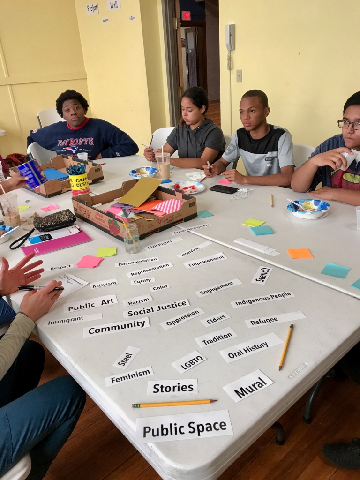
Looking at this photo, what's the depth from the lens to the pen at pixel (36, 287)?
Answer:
4.7 ft.
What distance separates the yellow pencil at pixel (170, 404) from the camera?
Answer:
3.5 ft.
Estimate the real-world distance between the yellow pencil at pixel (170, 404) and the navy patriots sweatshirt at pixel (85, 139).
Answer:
7.0 ft.
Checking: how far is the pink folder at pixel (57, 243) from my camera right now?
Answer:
5.5 ft.
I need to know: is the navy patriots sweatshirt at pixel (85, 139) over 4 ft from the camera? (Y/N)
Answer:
Y.
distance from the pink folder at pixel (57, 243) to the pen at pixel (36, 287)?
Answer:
0.9 ft.
